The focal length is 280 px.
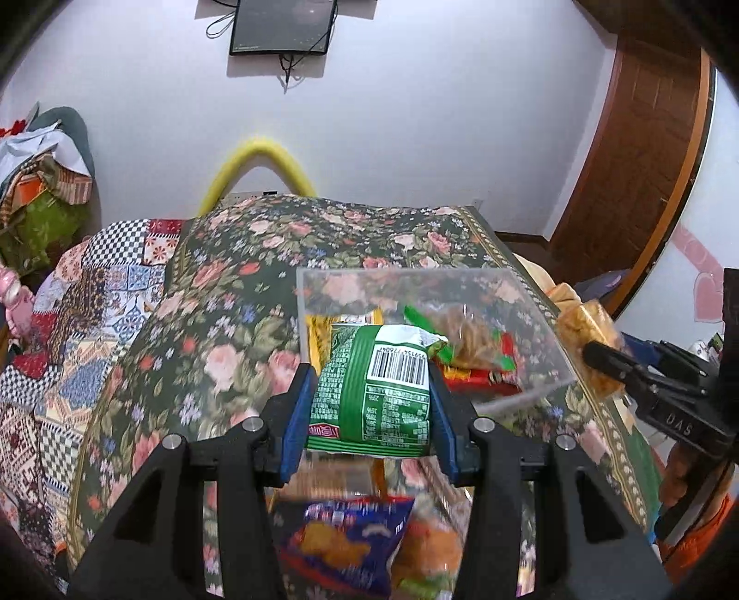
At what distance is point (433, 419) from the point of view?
3.66 inches

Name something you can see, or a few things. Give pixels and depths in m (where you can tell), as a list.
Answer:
- clear bin (415, 281)
- green packet (379, 393): 0.098 m
- red-and-green bag (480, 364): 0.237 m
- blue packet (347, 540): 0.122 m
- patchwork quilt (69, 323)
- floral cloth (221, 295): 0.303 m

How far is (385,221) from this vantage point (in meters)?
0.630

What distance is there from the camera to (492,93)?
110.0 centimetres

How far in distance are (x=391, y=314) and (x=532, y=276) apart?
318 mm

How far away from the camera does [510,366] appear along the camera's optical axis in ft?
0.750

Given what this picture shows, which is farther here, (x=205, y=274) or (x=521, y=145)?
(x=521, y=145)

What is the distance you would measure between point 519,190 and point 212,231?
1836mm

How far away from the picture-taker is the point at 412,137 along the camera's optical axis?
1.213 meters

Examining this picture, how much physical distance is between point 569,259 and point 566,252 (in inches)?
2.30

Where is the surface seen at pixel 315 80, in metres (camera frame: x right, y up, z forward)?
(-0.227, 0.903, 0.905)

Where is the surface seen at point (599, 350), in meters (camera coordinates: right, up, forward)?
(0.152, -0.034, 0.141)

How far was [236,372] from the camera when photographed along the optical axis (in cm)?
24.2

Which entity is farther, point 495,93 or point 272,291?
point 495,93

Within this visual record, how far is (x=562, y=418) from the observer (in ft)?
0.823

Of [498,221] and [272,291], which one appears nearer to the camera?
[272,291]

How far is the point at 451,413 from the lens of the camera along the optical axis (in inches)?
3.24

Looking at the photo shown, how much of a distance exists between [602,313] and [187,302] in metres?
0.438
